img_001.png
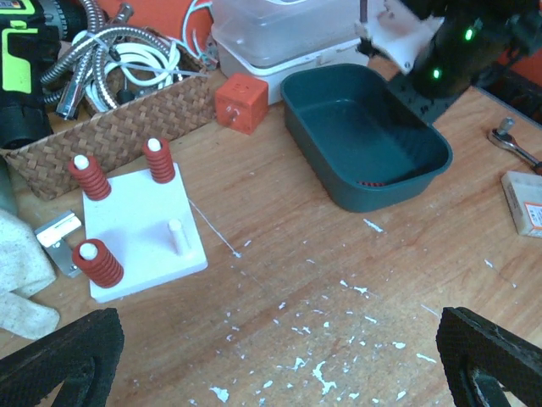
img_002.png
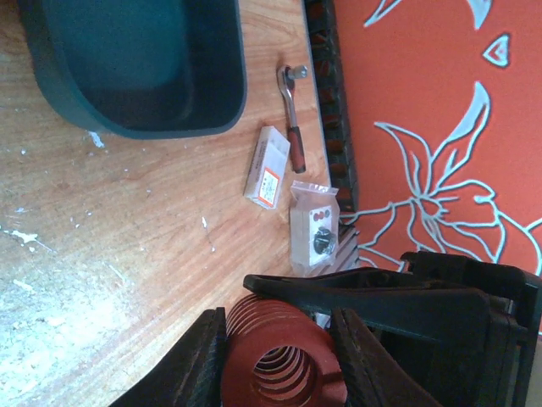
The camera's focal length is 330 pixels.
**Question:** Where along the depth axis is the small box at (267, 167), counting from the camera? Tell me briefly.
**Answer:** Looks like 0.415 m.

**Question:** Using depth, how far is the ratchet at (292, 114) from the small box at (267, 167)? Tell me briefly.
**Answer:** About 0.106 m, straight-line.

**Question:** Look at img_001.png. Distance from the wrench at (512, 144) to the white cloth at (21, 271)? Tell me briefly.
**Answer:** Approximately 0.665 m.

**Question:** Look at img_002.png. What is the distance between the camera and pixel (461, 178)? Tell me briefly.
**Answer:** About 0.559 m from the camera.

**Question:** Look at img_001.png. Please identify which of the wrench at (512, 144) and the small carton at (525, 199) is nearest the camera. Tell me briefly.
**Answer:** The small carton, by the look of it.

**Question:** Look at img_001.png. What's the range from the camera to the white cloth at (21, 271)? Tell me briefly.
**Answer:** About 0.334 m from the camera.

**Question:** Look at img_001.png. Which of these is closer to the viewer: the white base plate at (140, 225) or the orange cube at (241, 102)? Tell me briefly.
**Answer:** The white base plate is nearer.

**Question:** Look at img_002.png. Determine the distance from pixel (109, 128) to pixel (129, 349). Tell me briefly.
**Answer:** Around 0.196 m, point to point.

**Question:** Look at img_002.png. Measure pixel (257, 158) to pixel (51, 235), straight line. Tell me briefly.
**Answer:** It's about 0.240 m.

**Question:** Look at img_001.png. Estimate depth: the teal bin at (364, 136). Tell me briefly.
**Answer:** Somewhere near 0.509 m.

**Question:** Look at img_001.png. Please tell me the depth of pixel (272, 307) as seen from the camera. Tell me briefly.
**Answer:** Somewhere near 0.348 m.

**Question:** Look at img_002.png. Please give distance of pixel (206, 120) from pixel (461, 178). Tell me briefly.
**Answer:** Roughly 0.459 m in a straight line.

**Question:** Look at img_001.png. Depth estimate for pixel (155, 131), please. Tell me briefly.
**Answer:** Looks like 0.445 m.

